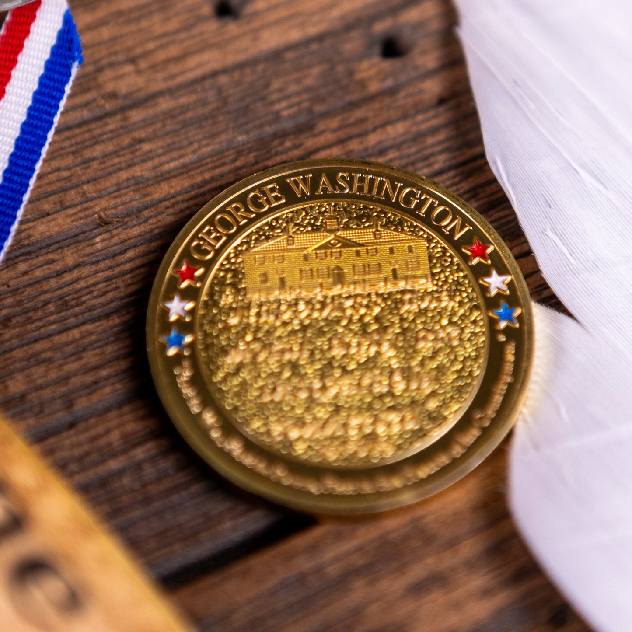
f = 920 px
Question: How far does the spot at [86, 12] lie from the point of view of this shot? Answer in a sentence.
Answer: The distance between the camera and the spot at [86, 12] comes out to 113 millimetres.

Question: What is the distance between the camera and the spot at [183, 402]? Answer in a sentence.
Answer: From where the picture was taken, the spot at [183, 402] is about 94 millimetres away.

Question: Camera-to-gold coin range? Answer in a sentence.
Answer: Judging by eye, the gold coin is 99 millimetres from the camera.

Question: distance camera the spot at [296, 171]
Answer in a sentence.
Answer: The distance between the camera and the spot at [296, 171] comes out to 105 millimetres.

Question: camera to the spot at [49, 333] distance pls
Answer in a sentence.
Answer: The spot at [49, 333] lies at roughly 100 millimetres from the camera.

